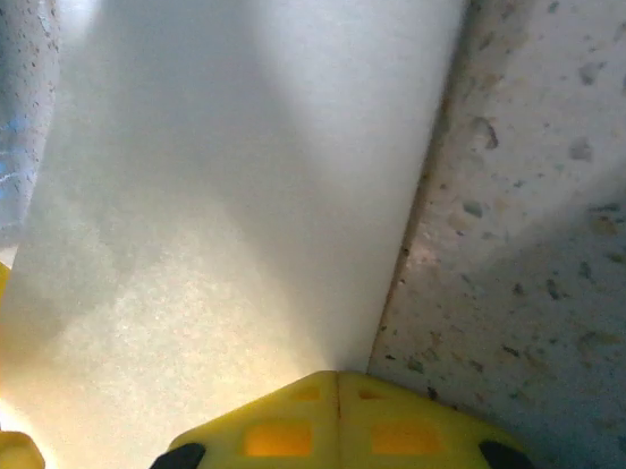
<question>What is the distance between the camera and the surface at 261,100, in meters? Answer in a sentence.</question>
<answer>The surface at 261,100 lies at roughly 0.082 meters from the camera.</answer>
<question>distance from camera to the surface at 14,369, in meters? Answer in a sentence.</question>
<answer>From the viewpoint of this photo, the surface at 14,369 is 0.137 meters away.</answer>
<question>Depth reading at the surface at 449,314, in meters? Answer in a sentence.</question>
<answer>The surface at 449,314 has a depth from the camera of 0.069 meters.</answer>
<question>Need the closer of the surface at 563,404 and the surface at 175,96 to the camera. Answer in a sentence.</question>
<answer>Between the surface at 563,404 and the surface at 175,96, the one that comes first in depth is the surface at 563,404.</answer>
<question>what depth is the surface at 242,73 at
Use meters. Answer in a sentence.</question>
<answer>The surface at 242,73 is at a depth of 0.083 meters.</answer>
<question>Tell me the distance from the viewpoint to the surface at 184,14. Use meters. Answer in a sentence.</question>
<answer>The surface at 184,14 lies at roughly 0.089 meters from the camera.</answer>
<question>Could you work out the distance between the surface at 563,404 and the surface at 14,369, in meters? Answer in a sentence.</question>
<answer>The distance separating the surface at 563,404 and the surface at 14,369 is roughly 0.147 meters.</answer>
